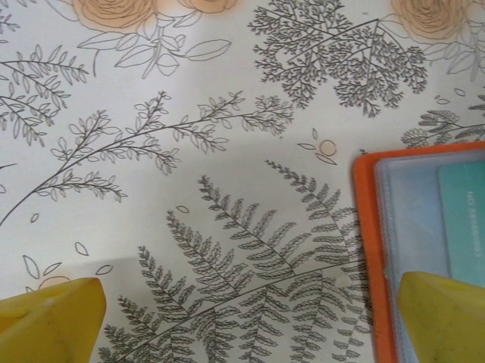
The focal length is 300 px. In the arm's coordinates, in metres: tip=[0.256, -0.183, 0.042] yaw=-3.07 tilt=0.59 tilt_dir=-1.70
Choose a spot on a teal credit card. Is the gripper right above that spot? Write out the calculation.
Teal credit card: at (462, 181)
Going straight down, the gripper lands at: (241, 273)
Gap right in the image ≈ 0.093 m
Gap up in the image ≈ 0.037 m
Image right, in the arm's axes = (cos(yaw), sin(yaw)) = (cos(-3.07), sin(-3.07)) = (-0.997, -0.072)
Image up, in the arm's axes = (-sin(yaw), cos(yaw)) = (0.072, -0.997)
Move = gap right * image right + gap up * image up = 0.093 * (-0.997, -0.072) + 0.037 * (0.072, -0.997) = (-0.090, -0.044) m
New position = tip + move = (0.256, -0.183) + (-0.090, -0.044) = (0.166, -0.227) m
Length of the move = sqrt((-0.090)^2 + (-0.044)^2) = 0.100 m
Lined up (within 0.02 m)? 0.100 >= 0.02, so no
